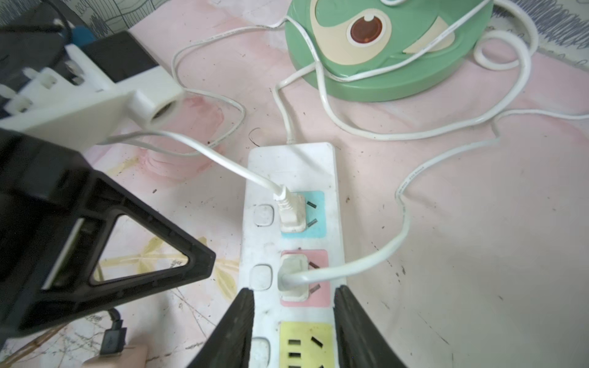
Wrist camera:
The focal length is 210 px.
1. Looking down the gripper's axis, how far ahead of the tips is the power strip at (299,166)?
0.102 m
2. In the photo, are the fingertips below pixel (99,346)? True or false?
false
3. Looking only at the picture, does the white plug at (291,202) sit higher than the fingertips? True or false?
true
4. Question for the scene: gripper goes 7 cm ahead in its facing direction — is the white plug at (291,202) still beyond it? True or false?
false
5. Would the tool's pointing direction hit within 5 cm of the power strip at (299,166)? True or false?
true
